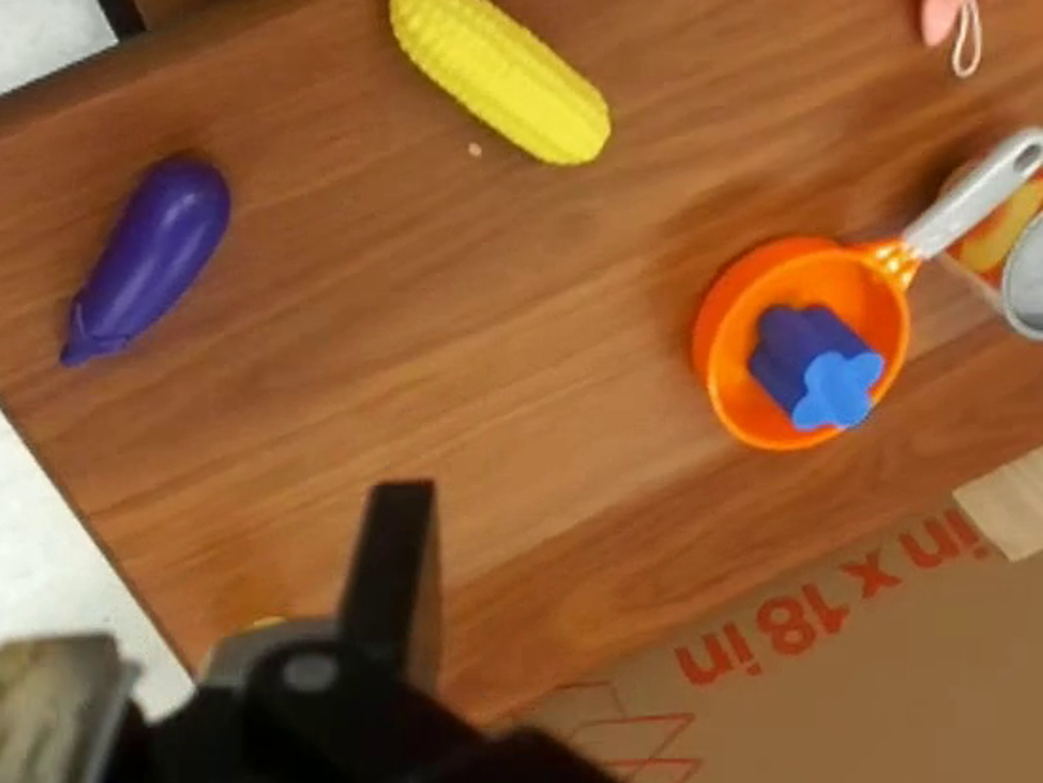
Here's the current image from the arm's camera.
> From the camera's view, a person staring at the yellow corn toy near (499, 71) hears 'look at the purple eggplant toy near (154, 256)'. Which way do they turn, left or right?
left
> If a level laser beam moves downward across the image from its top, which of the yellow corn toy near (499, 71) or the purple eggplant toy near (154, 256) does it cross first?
the yellow corn toy
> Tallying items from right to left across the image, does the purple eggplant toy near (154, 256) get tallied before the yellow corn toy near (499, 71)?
no
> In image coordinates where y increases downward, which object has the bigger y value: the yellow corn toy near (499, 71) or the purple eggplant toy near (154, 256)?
the purple eggplant toy
